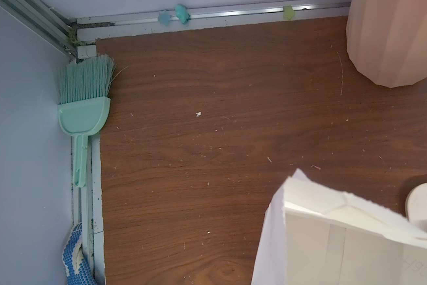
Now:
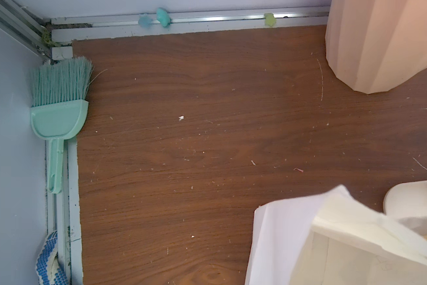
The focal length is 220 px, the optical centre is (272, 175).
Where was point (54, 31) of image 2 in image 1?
[79, 31]
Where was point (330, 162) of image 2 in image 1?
[349, 160]
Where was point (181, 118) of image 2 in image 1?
[198, 114]
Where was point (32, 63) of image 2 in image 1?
[59, 62]
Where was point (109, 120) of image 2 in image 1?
[129, 117]
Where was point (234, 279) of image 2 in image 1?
[249, 276]
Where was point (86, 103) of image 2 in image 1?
[108, 100]
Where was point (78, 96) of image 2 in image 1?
[101, 94]
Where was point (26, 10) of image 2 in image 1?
[54, 11]
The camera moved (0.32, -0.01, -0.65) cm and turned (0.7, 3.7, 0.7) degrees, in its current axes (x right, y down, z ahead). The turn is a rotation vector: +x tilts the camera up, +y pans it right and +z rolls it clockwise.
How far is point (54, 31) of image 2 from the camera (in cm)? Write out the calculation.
Same point in image 1: (79, 31)
Lens distortion: small, but non-square pixels can throw off triangulation
Depth by eye: about 37.3 cm
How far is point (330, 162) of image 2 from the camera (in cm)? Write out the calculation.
Same point in image 1: (349, 160)
Lens distortion: small
With the camera's turn undone = (349, 160) rotated by (-0.7, -3.7, -0.7) degrees = (333, 162)
Parallax in x = 333 - 330 = 3 px, too small to triangulate
Depth by eye: about 36.6 cm
